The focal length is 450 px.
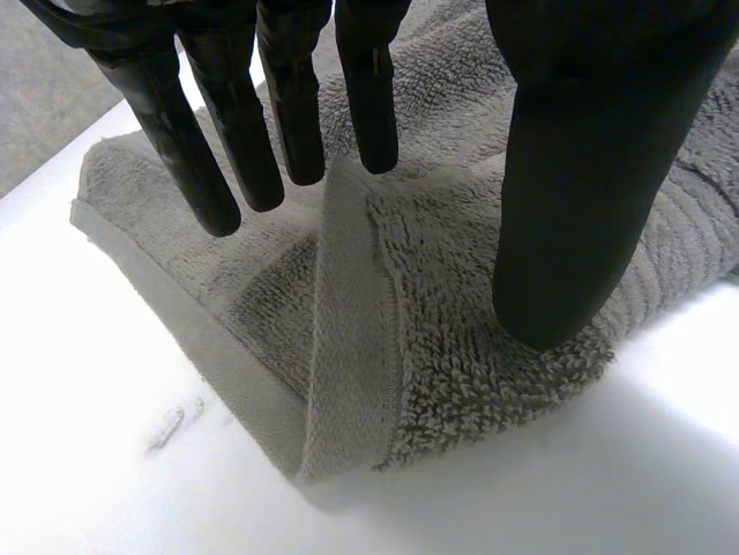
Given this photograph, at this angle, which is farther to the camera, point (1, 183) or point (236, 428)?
point (1, 183)

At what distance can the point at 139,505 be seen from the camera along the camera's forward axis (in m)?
0.149

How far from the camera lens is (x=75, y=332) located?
25.0cm

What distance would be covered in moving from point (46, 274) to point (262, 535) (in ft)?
1.001

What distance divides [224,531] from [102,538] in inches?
1.99

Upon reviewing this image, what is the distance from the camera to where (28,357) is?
0.851 ft

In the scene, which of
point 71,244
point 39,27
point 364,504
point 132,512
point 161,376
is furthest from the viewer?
point 39,27

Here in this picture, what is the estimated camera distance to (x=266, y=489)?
0.435 feet

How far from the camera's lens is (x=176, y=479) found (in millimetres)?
149

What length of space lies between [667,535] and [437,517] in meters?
0.050

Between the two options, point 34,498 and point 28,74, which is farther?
point 28,74

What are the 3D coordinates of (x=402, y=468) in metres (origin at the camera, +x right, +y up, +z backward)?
(0.008, -0.049, -0.119)

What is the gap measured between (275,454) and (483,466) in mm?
61

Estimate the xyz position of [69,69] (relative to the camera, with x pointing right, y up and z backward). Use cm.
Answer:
(-36.9, 26.0, -55.1)

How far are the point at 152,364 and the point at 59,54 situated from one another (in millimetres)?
540

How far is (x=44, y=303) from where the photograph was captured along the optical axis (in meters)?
0.298

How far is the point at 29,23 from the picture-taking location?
1.689 feet

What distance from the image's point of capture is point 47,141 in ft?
1.864

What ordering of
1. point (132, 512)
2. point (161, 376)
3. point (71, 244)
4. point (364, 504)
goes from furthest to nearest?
point (71, 244) → point (161, 376) → point (132, 512) → point (364, 504)

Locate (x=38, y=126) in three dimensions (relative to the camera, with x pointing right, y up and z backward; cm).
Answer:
(-41.2, 19.2, -55.7)

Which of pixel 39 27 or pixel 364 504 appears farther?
pixel 39 27

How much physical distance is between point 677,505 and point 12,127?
2.331 ft

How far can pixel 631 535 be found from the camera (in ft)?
0.327
